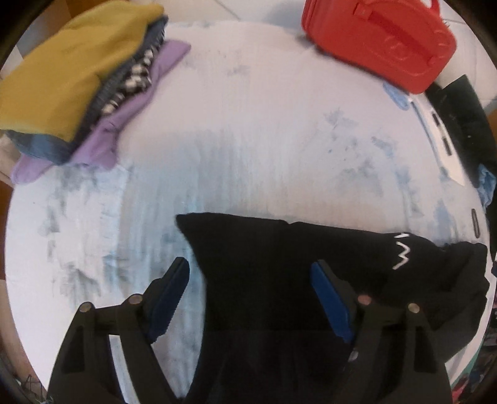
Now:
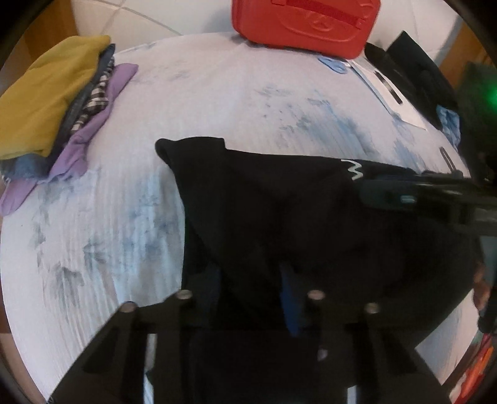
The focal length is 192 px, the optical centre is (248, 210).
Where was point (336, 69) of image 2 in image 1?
[399, 103]
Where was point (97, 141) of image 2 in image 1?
[131, 130]
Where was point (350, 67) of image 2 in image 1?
[411, 102]
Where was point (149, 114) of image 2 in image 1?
[198, 111]
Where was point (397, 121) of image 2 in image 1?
[443, 176]
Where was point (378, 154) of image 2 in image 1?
[422, 215]
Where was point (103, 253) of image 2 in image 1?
[126, 271]
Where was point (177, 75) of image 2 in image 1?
[236, 69]
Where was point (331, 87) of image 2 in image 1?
[394, 126]
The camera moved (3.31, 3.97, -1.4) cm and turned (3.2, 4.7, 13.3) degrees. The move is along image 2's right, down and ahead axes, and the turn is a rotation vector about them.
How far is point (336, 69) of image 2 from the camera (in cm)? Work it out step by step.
Match in image 1: (399, 103)
Lens distortion: too large to triangulate
Depth by eye ≈ 27.1 cm
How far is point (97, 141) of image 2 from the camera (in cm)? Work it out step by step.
Match in image 1: (131, 130)
Lens distortion: too large to triangulate
Depth by eye ≈ 16.6 cm
